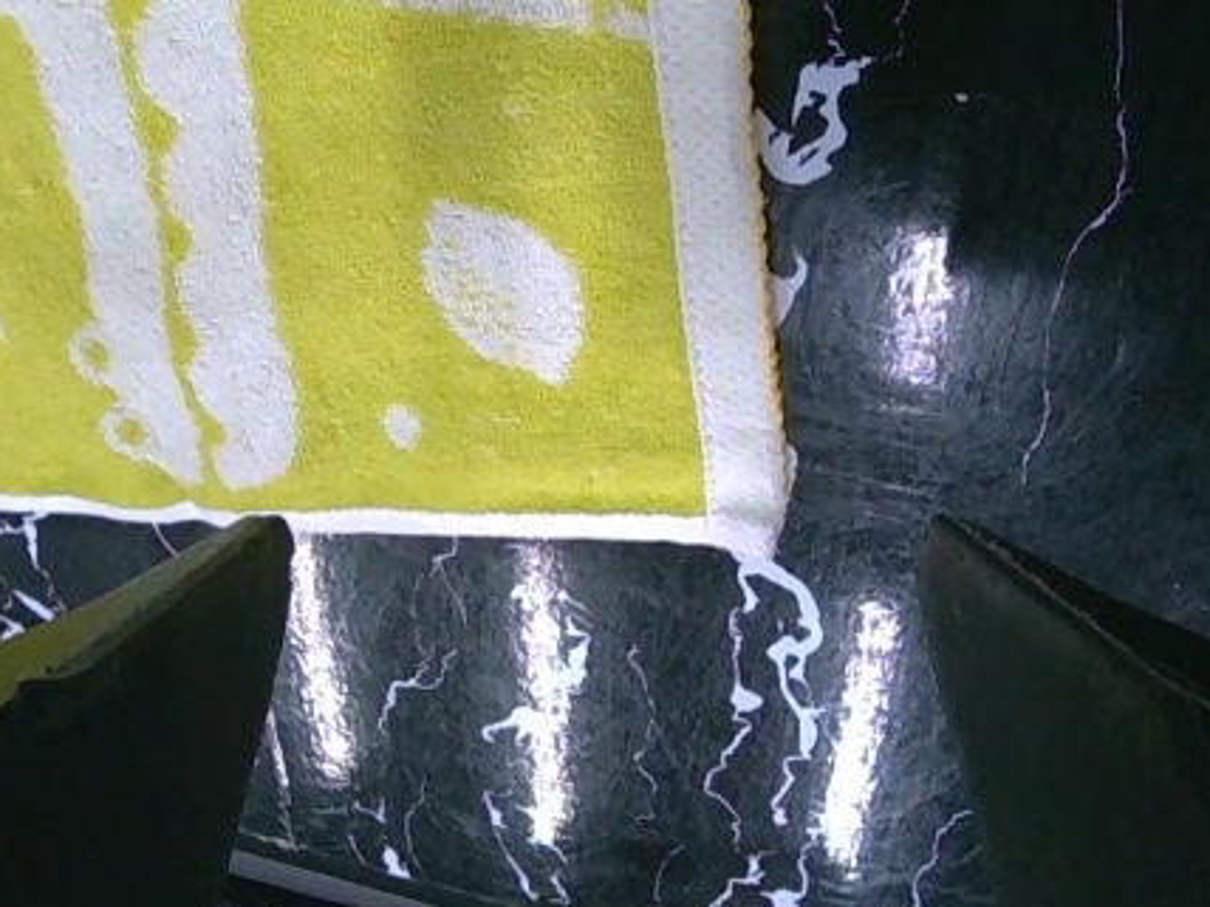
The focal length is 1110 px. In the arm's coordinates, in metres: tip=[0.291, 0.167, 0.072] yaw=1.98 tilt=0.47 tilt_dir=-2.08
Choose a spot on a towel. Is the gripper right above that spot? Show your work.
Towel: at (227, 103)
Where the gripper would land: (699, 353)
Gap right in the image ≈ -0.090 m
Gap up in the image ≈ 0.039 m
Image right, in the arm's axes = (cos(yaw), sin(yaw)) = (cos(1.98), sin(1.98)) = (-0.398, 0.917)
Image up, in the arm's axes = (-sin(yaw), cos(yaw)) = (-0.917, -0.398)
Move = gap right × image right + gap up × image up = -0.090 × (-0.398, 0.917) + 0.039 × (-0.917, -0.398) = (0.000, -0.098) m
Target = tip + move = (0.291, 0.167) + (0.000, -0.098) = (0.291, 0.069) m
Distance to move = √(0.000² + (-0.098)²) = 0.098 m
Lined up (within 0.02 m)? 0.098 ≥ 0.02, so no
